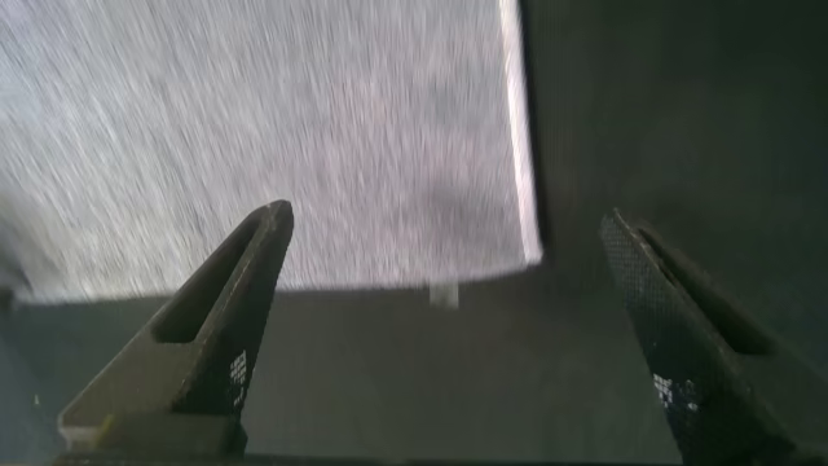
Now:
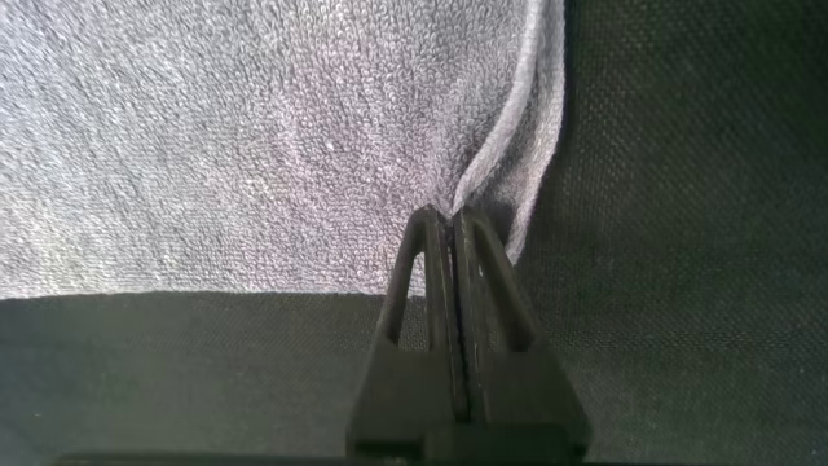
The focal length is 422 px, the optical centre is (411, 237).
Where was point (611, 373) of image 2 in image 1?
[574, 350]
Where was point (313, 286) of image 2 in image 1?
[344, 283]
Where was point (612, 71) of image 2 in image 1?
[555, 127]
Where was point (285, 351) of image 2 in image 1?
[317, 340]
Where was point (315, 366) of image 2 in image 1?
[341, 352]
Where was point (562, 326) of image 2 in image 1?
[534, 312]
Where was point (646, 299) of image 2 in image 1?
[594, 289]
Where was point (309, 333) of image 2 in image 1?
[338, 323]
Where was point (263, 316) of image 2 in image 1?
[301, 310]
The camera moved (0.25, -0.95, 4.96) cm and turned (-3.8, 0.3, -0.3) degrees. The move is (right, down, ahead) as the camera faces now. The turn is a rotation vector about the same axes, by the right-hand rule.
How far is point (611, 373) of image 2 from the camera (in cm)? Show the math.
In image 1: (574, 350)
Lens distortion: small
Corrected for the turn = (574, 350) rotated by (3.8, -0.3, 0.3) degrees = (568, 321)
Parallax in y = 321 - 373 = -52 px
Pixels from centre = 321 - 237 = 84 px
Depth = (focal length · move down - pixels from centre · move ahead) / parallax = (422 · (-0.95) - 84 · 4.96) / (-52) = (-400.9 - 416.64) / (-52) = -817.54 / (-52) = 15.7 cm
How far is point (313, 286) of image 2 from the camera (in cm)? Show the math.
In image 1: (344, 283)
Lens distortion: small
Corrected for the turn = (344, 283) rotated by (3.8, -0.3, 0.3) degrees = (342, 255)
Parallax in y = 255 - 286 = -31 px
Pixels from centre = 255 - 237 = 18 px
Depth = (focal length · move down - pixels from centre · move ahead) / parallax = (422 · (-0.95) - 18 · 4.96) / (-31) = (-400.9 - 89.28) / (-31) = -490.18 / (-31) = 15.8 cm
